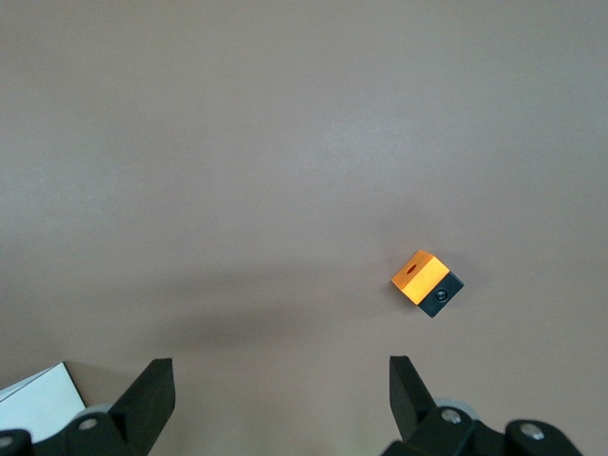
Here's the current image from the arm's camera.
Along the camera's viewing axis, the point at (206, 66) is 59.0 centimeters out.
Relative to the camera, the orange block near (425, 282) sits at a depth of 54.3 centimeters.
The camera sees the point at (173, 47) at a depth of 58.8 centimeters.
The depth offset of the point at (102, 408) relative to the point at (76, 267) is -49.8 centimeters.
